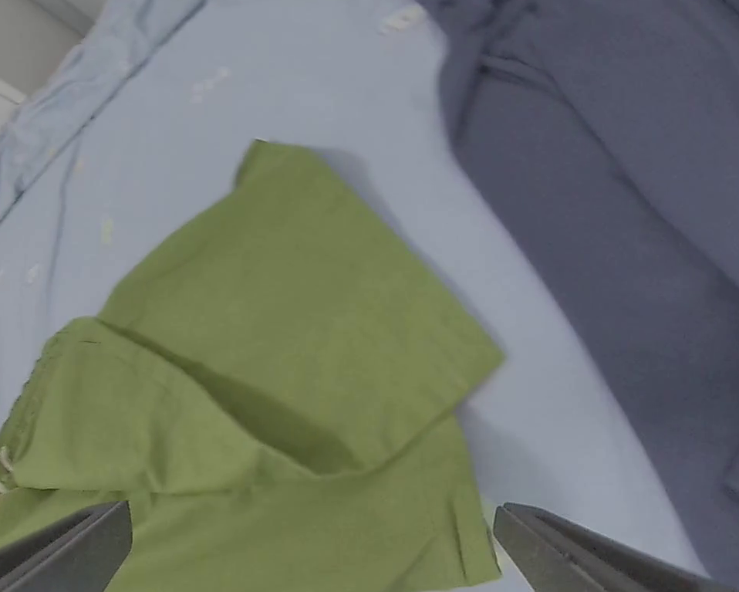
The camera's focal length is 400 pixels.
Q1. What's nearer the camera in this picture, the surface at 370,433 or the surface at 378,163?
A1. The surface at 370,433.

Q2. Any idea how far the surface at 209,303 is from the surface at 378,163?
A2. Approximately 0.145 m.

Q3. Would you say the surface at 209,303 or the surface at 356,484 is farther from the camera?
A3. The surface at 209,303.

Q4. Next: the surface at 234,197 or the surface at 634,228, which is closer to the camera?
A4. The surface at 634,228.

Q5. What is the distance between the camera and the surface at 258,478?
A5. Approximately 0.205 m.

